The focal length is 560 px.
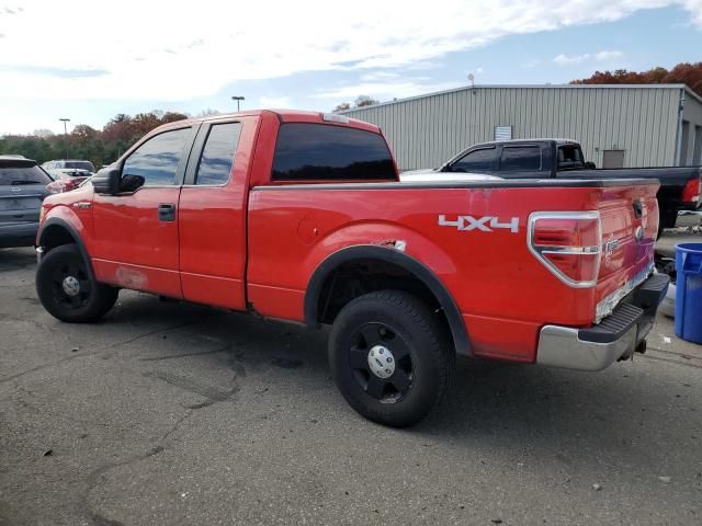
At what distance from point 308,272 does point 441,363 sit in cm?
104

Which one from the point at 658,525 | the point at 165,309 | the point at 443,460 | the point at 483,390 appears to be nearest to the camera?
the point at 658,525

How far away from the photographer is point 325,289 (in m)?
3.73

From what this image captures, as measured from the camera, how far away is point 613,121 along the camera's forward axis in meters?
20.7

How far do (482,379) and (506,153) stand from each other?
6.08 metres

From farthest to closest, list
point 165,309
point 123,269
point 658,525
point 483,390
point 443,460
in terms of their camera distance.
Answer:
point 165,309 > point 123,269 > point 483,390 > point 443,460 > point 658,525

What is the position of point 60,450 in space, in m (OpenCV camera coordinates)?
(-1.63, 1.06, 3.17)

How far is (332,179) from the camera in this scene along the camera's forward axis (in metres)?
4.52

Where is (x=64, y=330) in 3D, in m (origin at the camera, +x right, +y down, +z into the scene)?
(-2.77, 0.65, 5.43)

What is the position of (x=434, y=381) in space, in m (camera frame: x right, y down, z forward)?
(0.47, 0.67, 3.15)

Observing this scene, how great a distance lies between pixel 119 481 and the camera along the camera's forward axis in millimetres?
2857

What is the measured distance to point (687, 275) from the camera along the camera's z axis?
4891 mm

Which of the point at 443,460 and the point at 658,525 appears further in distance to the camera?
the point at 443,460

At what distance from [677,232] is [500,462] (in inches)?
457

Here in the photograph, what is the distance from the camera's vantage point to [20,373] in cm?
434

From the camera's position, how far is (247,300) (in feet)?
13.3

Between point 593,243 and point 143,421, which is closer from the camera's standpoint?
point 593,243

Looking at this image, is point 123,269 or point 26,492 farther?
point 123,269

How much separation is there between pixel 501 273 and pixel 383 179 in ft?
7.85

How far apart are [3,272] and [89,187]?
4.54m

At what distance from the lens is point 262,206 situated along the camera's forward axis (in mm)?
3807

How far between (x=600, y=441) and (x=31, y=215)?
28.8 ft

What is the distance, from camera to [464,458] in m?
3.10
